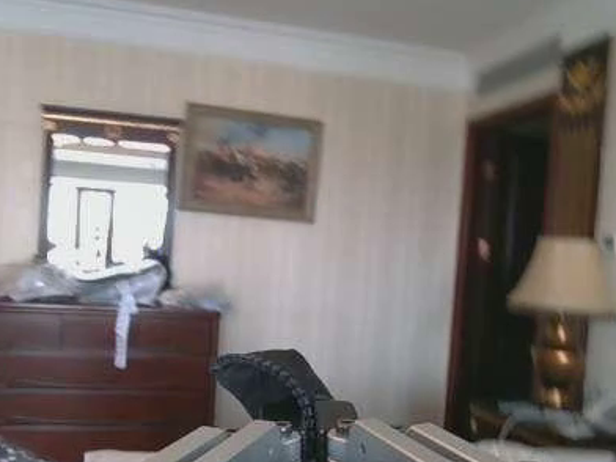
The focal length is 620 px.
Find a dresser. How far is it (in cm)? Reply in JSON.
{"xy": [49, 388], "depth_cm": 296.4}
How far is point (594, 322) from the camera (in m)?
2.785
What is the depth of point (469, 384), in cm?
387.3
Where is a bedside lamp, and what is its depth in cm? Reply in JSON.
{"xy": [561, 286], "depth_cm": 253.4}
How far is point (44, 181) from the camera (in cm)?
333.2
